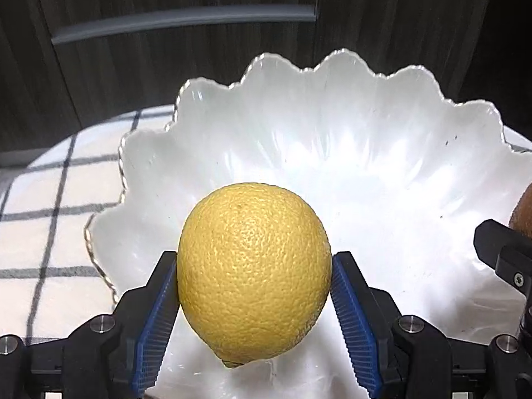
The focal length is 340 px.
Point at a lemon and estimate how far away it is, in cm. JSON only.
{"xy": [255, 251], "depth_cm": 9.6}
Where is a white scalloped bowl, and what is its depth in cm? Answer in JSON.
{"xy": [400, 171], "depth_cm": 25.4}
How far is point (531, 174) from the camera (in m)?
0.183
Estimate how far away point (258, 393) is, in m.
0.148
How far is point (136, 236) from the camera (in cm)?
17.5
